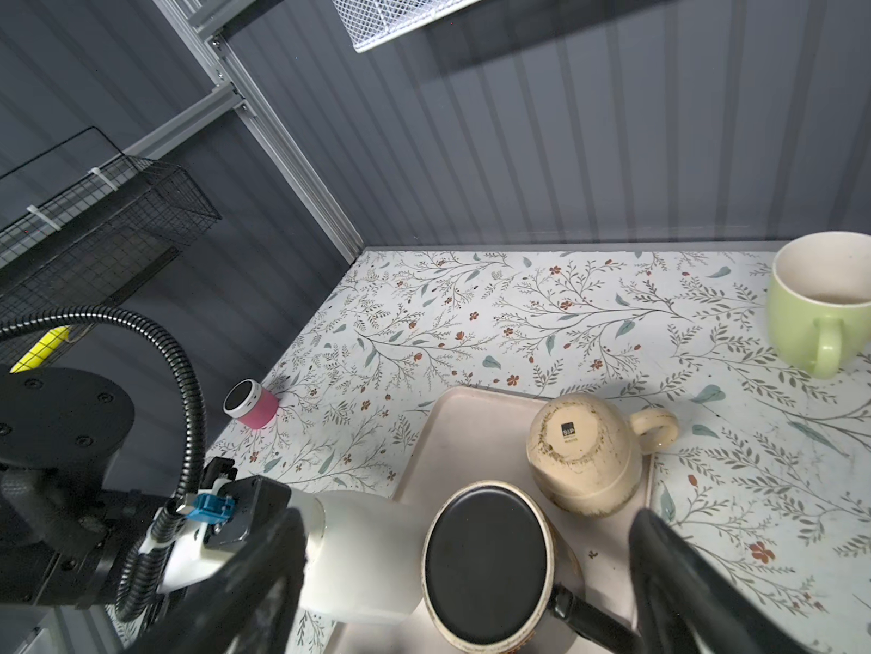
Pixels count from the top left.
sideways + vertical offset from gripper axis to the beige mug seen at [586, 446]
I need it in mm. 93 mm right / 131 mm down
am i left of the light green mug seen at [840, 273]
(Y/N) Y
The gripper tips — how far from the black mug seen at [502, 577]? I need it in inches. around 7.4 in
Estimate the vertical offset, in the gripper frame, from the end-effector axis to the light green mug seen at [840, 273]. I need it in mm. 24 mm down
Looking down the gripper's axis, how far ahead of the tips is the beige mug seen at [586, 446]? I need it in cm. around 16.4 cm
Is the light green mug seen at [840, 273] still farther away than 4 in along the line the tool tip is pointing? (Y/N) Y
